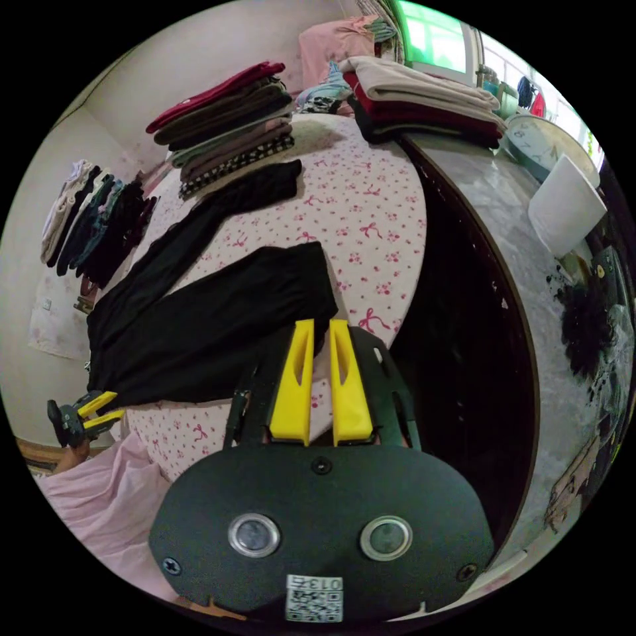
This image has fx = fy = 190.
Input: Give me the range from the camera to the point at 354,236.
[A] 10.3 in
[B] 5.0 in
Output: [A]
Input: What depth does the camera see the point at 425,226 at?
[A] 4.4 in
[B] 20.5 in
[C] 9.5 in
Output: [C]
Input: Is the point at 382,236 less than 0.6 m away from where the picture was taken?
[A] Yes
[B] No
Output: [A]
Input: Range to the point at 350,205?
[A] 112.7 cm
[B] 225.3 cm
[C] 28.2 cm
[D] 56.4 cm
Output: [C]
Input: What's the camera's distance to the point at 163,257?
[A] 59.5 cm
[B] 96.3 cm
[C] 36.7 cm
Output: [C]
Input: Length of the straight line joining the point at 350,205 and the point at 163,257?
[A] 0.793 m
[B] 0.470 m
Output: [B]
